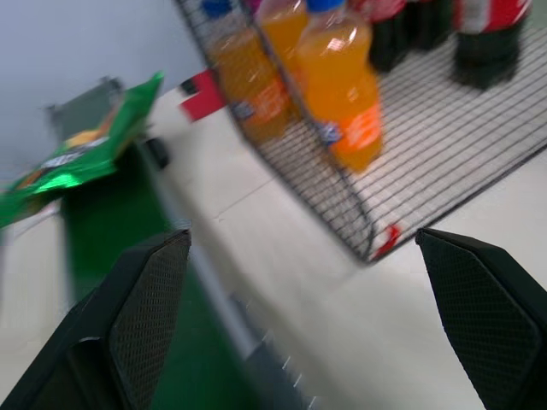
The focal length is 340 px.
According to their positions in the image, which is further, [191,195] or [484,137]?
[191,195]

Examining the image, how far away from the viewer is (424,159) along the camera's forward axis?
303mm

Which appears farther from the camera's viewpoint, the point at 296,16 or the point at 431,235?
the point at 296,16

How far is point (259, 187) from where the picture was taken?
355mm

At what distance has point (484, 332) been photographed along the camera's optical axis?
0.235ft

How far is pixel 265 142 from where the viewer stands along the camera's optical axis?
397 mm

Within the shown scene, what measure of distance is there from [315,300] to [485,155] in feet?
0.62

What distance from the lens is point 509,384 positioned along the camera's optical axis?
6.4 cm

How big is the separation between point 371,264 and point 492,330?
0.18 m

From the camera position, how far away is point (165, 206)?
270 mm

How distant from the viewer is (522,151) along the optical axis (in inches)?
10.70

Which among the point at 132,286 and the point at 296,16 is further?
the point at 296,16

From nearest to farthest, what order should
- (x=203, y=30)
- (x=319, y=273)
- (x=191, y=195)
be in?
(x=319, y=273), (x=203, y=30), (x=191, y=195)

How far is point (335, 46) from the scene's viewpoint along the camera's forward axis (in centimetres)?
23.9

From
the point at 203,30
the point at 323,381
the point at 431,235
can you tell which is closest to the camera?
the point at 431,235

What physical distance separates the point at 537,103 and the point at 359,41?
18.9 centimetres

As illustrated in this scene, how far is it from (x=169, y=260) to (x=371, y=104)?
237mm

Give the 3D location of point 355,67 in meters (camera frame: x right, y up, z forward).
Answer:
(0.061, 0.106, 0.252)

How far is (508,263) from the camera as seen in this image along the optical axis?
7.1 cm

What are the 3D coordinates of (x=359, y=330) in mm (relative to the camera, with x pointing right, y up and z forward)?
(56, -80, 219)

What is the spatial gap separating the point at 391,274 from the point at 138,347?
8.06 inches

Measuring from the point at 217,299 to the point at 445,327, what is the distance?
0.12 metres

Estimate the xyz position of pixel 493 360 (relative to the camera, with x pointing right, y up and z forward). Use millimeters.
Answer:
(45, -31, 69)
